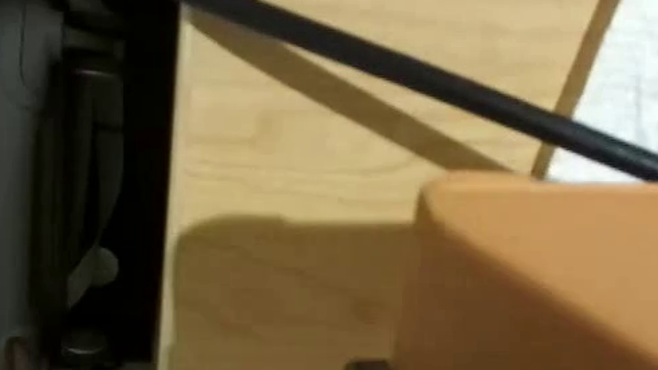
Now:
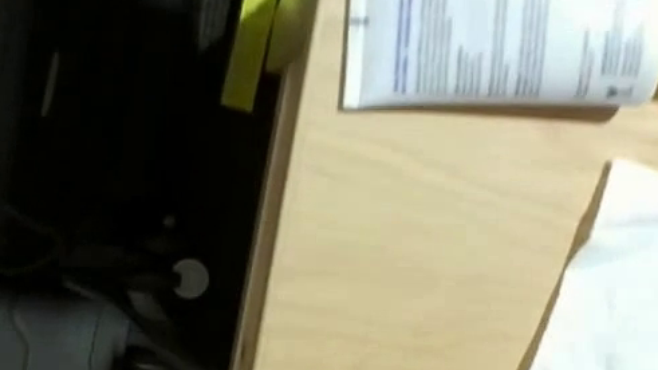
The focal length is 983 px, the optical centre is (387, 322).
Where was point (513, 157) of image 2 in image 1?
out of view
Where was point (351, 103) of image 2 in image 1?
out of view
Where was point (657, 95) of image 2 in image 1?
out of view
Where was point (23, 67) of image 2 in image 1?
out of view
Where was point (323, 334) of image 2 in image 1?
out of view
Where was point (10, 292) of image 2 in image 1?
out of view
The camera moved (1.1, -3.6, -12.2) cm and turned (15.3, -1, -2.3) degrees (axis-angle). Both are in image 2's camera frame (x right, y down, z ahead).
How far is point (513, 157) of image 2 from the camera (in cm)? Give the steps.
In image 1: out of view, so can't triangulate
Depth by eye ≈ 33.2 cm
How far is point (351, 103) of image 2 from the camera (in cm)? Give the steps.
In image 1: out of view, so can't triangulate
Depth by eye ≈ 31.4 cm
